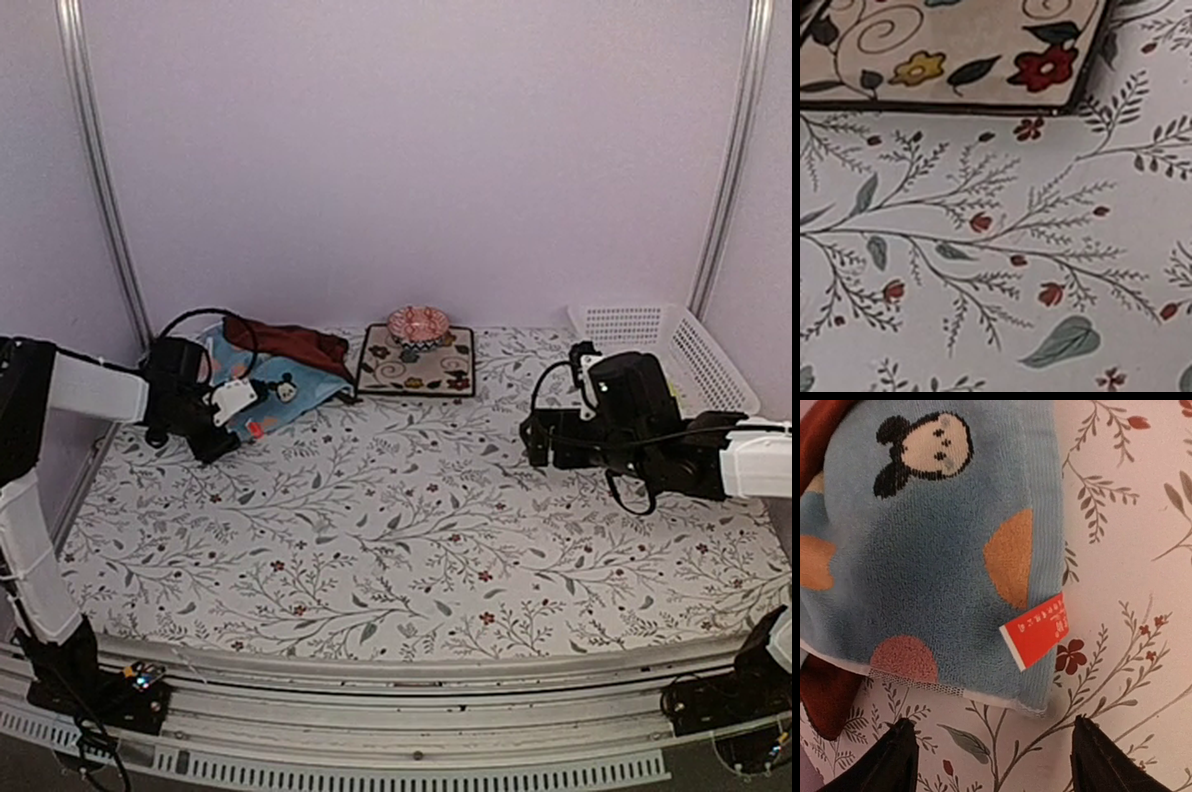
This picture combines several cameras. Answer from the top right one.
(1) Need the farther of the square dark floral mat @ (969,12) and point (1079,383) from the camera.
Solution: the square dark floral mat @ (969,12)
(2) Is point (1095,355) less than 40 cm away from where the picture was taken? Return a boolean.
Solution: true
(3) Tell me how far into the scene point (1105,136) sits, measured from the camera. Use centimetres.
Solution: 33.7 cm
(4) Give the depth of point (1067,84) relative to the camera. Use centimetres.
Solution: 34.2 cm
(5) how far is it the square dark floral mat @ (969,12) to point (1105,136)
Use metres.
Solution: 0.138 m
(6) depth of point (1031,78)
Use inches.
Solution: 14.2 in
